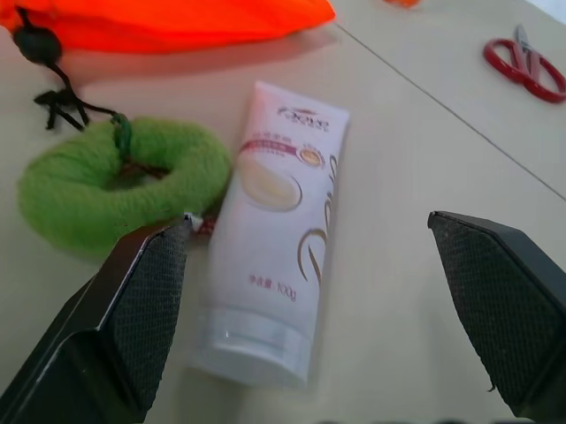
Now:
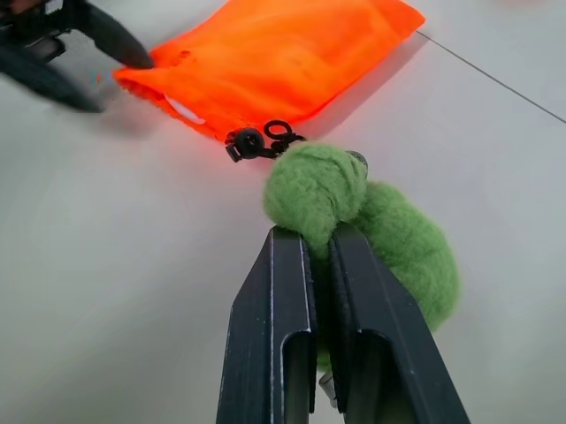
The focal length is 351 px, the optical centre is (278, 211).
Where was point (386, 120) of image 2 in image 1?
[269, 72]
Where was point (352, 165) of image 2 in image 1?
moved
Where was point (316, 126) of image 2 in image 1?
[194, 61]
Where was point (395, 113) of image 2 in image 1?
[278, 68]
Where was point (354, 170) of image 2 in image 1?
moved
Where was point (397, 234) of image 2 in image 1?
moved
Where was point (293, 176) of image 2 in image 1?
moved
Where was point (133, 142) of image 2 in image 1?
out of view
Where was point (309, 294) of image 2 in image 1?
on the gripper
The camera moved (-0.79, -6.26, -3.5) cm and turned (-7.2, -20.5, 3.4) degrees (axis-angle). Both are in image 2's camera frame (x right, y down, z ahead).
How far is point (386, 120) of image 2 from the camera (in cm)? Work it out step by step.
In image 1: (269, 72)
Lens distortion: small
With the camera's turn undone = (269, 72) rotated by (7.2, 20.5, -3.4) degrees = (392, 5)
Disparity in y = 5 - 120 = -115 px
Pixels from centre = 5 - 211 = -206 px
Depth = (focal length × move down - pixels from centre × move ahead) / disparity = (351 × (-6.26) - (-206) × (-3.5)) / (-115) = (-2197.26 - 721) / (-115) = -2918.26 / (-115) = 25.4 cm
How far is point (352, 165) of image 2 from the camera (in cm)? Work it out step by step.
In image 1: it moved, so can't triangulate
Depth by eye ≈ 9.3 cm
